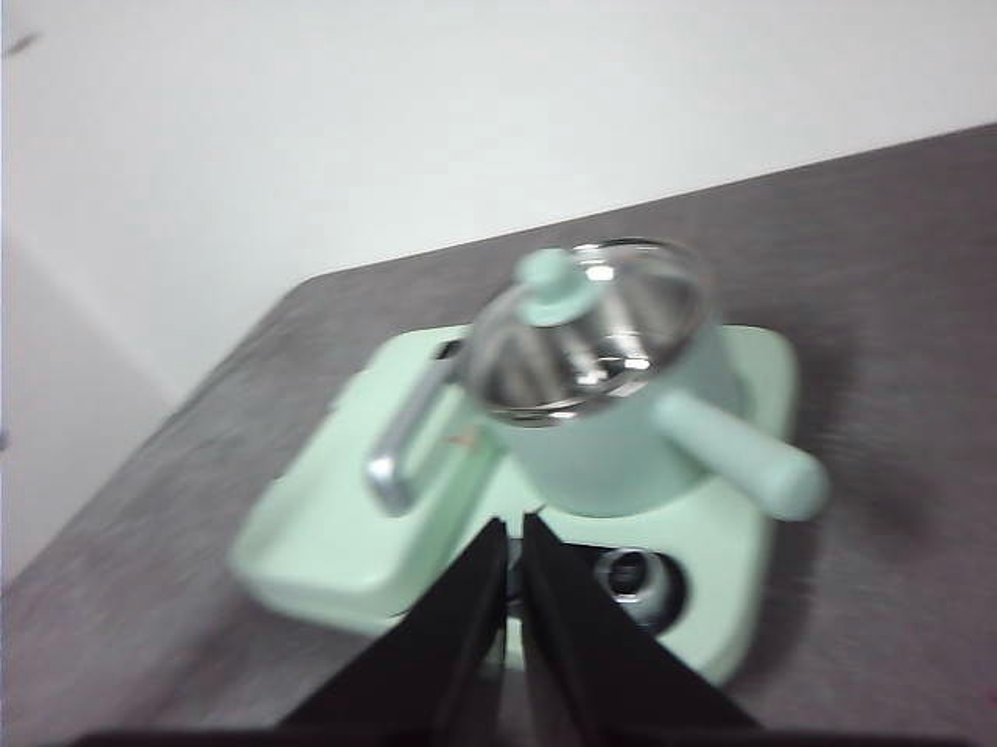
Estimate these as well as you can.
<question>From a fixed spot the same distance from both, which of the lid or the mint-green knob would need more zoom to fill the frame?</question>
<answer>The mint-green knob.</answer>
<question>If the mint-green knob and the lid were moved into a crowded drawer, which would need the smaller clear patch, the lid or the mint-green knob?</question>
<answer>The mint-green knob.</answer>
